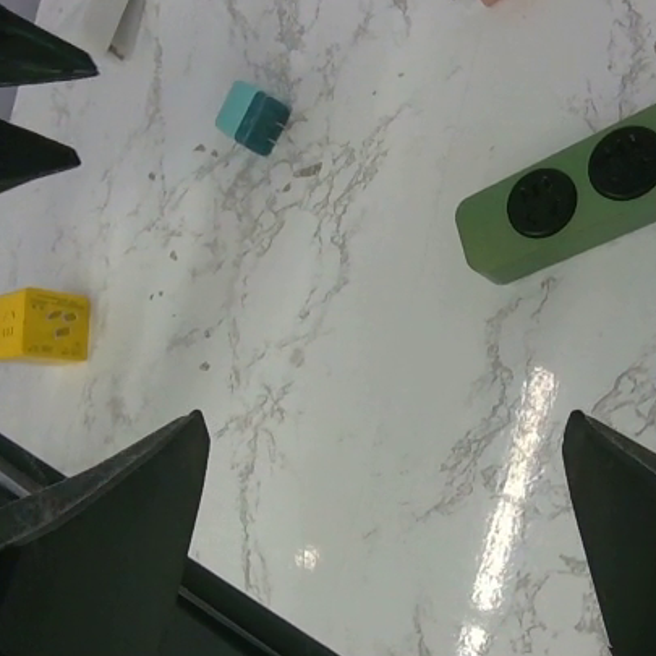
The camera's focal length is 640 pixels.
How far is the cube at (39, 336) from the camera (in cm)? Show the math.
Real size ≈ 6.1 cm
Edges: (38, 362), (41, 290)
Size in the image = √((41 - 38)² + (362 - 290)²) = 72 px
Distance = focal length × real size / size in the image = 640 × 6.1 / 72 = 54.2 cm
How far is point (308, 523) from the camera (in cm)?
41.6
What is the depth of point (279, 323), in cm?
45.1
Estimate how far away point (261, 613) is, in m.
0.431
